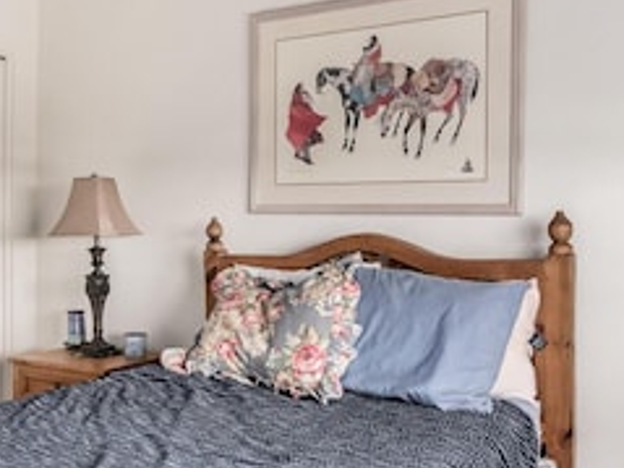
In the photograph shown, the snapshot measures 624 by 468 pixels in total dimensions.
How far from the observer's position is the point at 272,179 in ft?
11.1

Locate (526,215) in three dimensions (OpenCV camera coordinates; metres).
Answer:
(0.68, -0.06, 2.95)

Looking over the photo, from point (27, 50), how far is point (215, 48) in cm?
100

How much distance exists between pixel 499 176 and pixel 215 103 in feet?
3.88

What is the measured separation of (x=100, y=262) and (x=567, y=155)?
1.86m

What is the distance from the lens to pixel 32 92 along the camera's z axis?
394 cm

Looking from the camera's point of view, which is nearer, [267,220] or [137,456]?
[137,456]

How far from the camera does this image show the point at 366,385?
261cm

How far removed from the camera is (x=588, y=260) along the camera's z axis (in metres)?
2.86

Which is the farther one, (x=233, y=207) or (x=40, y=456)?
(x=233, y=207)

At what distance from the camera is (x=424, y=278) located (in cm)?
284

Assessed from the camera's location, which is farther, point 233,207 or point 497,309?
point 233,207

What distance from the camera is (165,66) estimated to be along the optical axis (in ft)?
11.9

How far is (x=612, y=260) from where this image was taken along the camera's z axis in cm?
283

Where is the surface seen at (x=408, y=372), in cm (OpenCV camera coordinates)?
(27, 40, 259)

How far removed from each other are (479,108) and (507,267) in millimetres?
542

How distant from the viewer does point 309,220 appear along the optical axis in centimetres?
333

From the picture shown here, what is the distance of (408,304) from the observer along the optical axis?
9.01 ft

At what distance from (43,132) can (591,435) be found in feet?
8.57

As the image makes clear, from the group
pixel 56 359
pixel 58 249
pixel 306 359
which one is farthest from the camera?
pixel 58 249

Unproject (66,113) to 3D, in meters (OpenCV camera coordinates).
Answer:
(-1.12, -0.55, 3.88)

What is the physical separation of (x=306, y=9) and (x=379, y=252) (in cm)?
95

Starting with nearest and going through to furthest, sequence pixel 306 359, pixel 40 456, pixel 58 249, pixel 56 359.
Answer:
1. pixel 40 456
2. pixel 306 359
3. pixel 56 359
4. pixel 58 249
